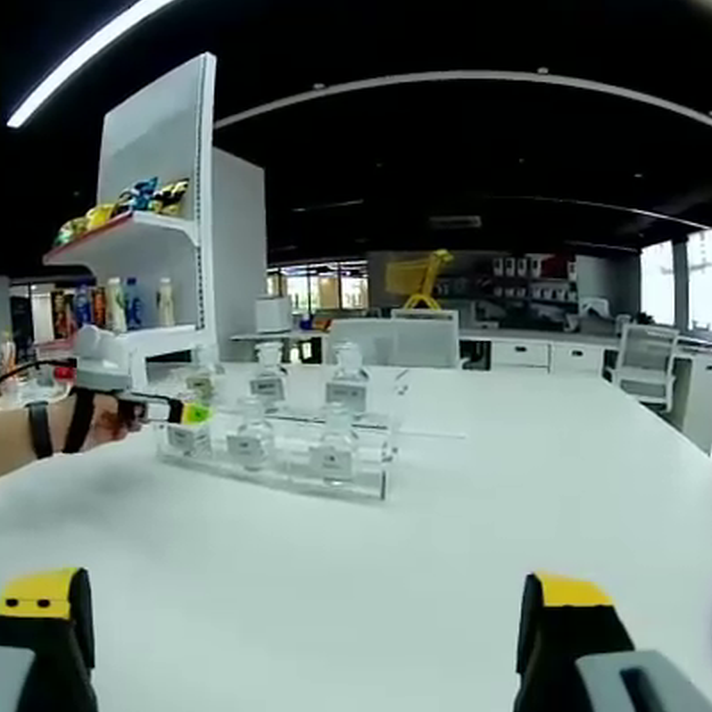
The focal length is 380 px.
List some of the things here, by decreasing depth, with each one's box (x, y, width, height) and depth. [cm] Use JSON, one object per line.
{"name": "yellow shopping cart", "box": [385, 250, 68, 59], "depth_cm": 261.3}
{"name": "white drawer cabinet", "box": [491, 341, 59, 28], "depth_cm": 221.5}
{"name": "white drawer cabinet", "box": [550, 343, 55, 34], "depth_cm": 200.3}
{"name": "white office chair", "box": [323, 319, 73, 47], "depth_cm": 128.5}
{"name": "white display shelf", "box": [43, 211, 153, 67], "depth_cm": 123.2}
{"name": "white office chair", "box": [393, 310, 67, 59], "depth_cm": 122.9}
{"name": "clear glass bottle", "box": [186, 344, 39, 63], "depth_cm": 53.3}
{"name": "clear glass bottle", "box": [250, 343, 36, 67], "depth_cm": 48.6}
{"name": "clear glass bottle", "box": [228, 396, 47, 75], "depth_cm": 45.4}
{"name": "clear glass bottle", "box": [327, 343, 42, 73], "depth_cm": 43.8}
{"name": "clear glass bottle", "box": [312, 403, 47, 82], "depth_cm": 40.7}

